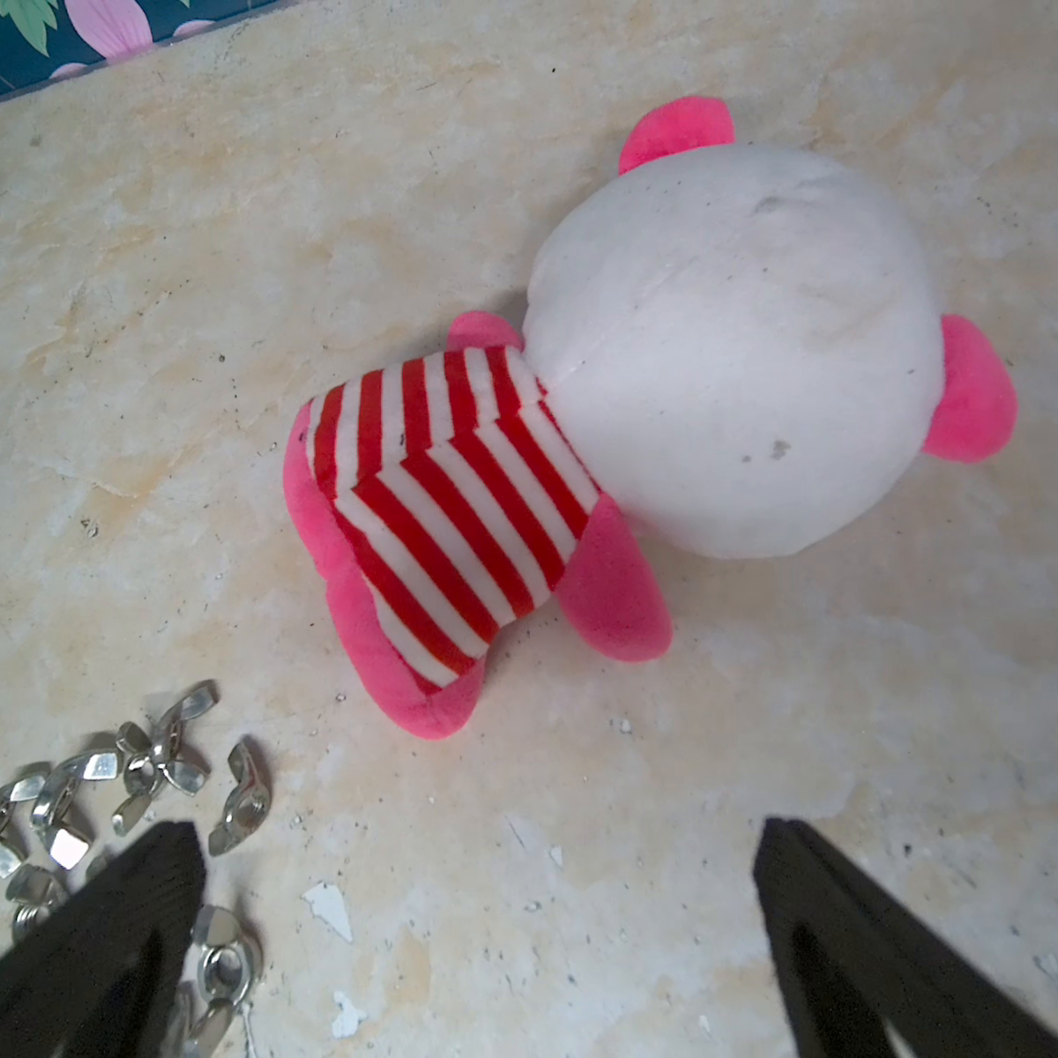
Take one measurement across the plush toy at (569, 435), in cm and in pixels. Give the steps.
Physical size ≈ 16.6 cm
Edges: (327, 582), (910, 230)
Apparent size = √((910 − 327)² + (582 − 230)²) = 681 px
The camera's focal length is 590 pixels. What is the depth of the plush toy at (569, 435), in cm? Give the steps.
Depth = focal length × physical size ÷ apparent size = 590 × 16.6 ÷ 681 = 14.4 cm
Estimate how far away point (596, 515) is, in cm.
16.0
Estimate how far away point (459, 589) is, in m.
0.15
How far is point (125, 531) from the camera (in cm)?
25.2
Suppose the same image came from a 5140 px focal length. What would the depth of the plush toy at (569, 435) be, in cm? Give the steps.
Depth = focal length × physical size ÷ apparent size = 5140 × 16.6 ÷ 681 = 125.3 cm
